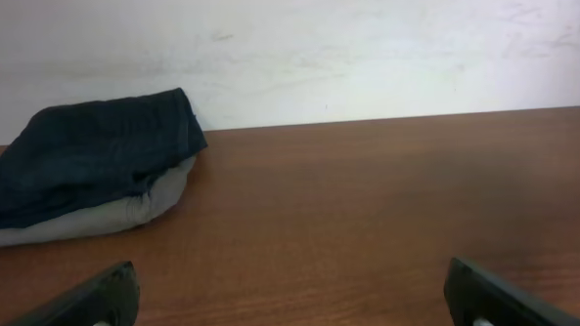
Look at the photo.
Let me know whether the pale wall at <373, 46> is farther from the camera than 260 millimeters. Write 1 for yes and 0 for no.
1
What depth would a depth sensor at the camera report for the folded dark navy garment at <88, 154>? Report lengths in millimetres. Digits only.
418
